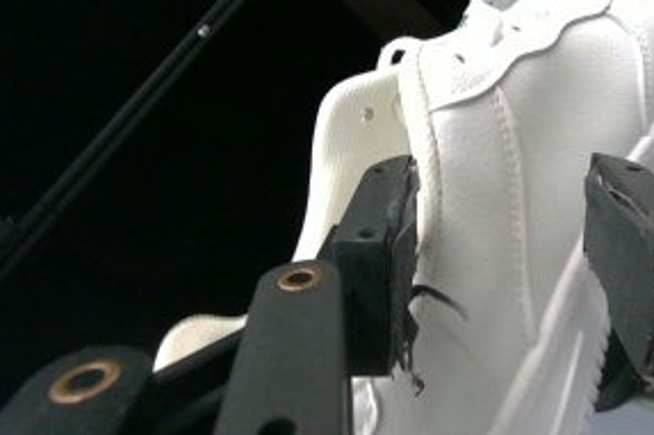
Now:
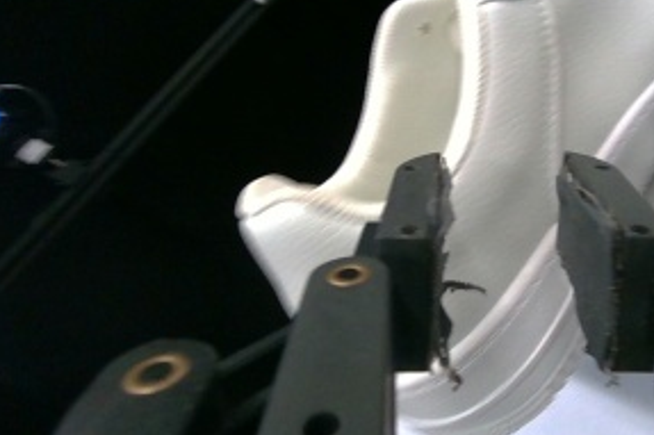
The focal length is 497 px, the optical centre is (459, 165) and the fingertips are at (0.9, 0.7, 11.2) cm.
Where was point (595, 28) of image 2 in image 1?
[562, 112]
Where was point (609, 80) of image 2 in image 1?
[577, 170]
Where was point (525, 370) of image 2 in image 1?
out of view
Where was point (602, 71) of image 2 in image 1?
[568, 162]
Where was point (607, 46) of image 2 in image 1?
[575, 130]
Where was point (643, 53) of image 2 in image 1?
[612, 131]
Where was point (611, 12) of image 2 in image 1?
[575, 92]
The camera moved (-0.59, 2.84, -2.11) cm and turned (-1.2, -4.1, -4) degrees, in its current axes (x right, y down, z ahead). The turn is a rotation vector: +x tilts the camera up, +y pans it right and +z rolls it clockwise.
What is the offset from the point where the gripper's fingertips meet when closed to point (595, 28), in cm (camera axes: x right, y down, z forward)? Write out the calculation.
In image 1: (562, 112)
Lens distortion: small
With the camera's turn undone = (562, 112) rotated by (1.2, 4.1, 4) degrees = (604, 109)
Disparity in y = 109 − 28 = 81 px
Pixels from centre = 109 − 165 = -56 px
Depth = (focal length × move down − pixels from centre × move ahead) ÷ disparity = (497 × 2.84 − (-56) × (-2.11)) ÷ 81 = (1411.48 − 118.16) ÷ 81 = 1293.32 ÷ 81 = 16.0 cm
Right of the camera = (x − centre x) × depth ÷ focal length = (595 − 459) × 16.0 ÷ 497 = 4.4 cm
Down from the camera = (y − centre y) × depth ÷ focal length = (28 − 165) × 16.0 ÷ 497 = -4.4 cm
From the fingertips = (right, down, depth) − fingertips = (4.4, -4.4, 16.0) − (0.9, 0.7, 11.2) = (3.5, -5.1, 4.8) cm
If I closed now, would that point be between the fingertips? no
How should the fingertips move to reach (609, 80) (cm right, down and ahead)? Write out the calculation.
In image 1: (577, 170)
Lens distortion: small
With the camera's turn undone = (577, 170) rotated by (1.2, 4.1, 4) degrees = (615, 169)
Disparity in y = 169 − 80 = 89 px
Pixels from centre = 169 − 165 = 4 px
Depth = (focal length × move down − pixels from centre × move ahead) ÷ disparity = (497 × 2.84 − 4 × (-2.11)) ÷ 89 = (1411.48 − (-8.44)) ÷ 89 = 1419.92 ÷ 89 = 16.0 cm
Right of the camera = (x − centre x) × depth ÷ focal length = (609 − 459) × 16.0 ÷ 497 = 4.8 cm
Down from the camera = (y − centre y) × depth ÷ focal length = (80 − 165) × 16.0 ÷ 497 = -2.7 cm
From the fingertips = (right, down, depth) − fingertips = (4.8, -2.7, 16.0) − (0.9, 0.7, 11.2) = (3.9, -3.4, 4.8) cm
If I closed now, would that point be between the fingertips? no
